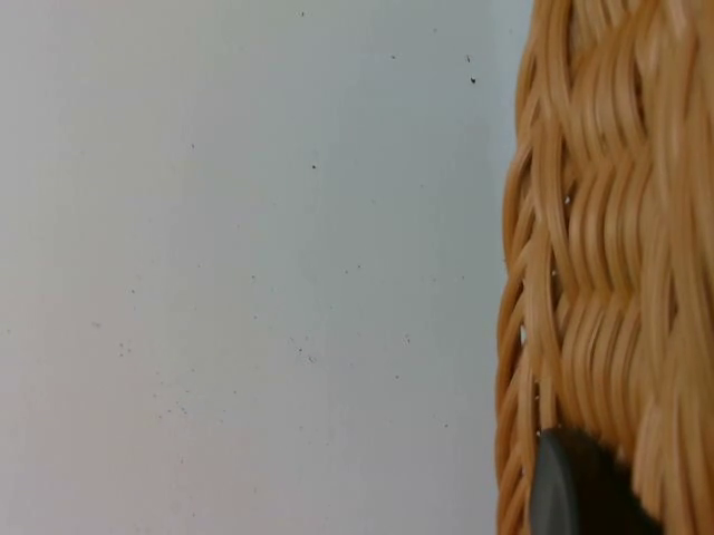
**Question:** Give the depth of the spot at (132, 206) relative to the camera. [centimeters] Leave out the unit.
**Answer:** 26.6

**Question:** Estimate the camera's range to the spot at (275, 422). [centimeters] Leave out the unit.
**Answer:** 28.5

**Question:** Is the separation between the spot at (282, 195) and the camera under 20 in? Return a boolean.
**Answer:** true

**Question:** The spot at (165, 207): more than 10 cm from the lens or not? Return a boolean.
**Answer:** true

